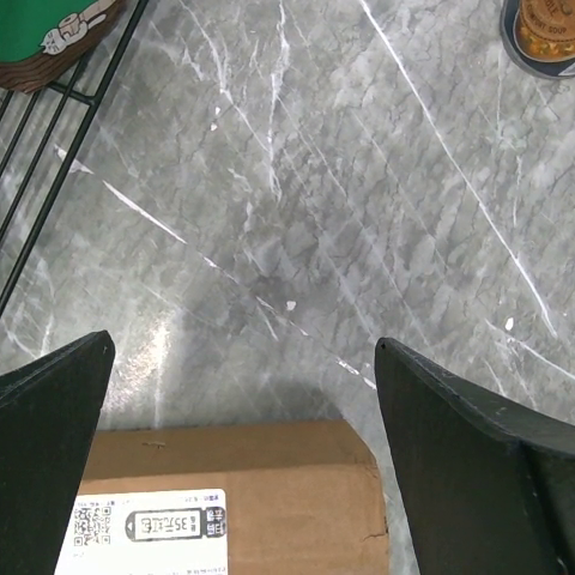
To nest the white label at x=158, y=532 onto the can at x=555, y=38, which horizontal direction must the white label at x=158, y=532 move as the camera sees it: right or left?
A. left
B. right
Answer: B
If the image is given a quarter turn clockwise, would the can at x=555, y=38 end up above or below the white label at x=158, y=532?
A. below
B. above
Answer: A
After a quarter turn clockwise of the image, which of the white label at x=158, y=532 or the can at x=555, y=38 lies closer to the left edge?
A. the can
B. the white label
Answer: B
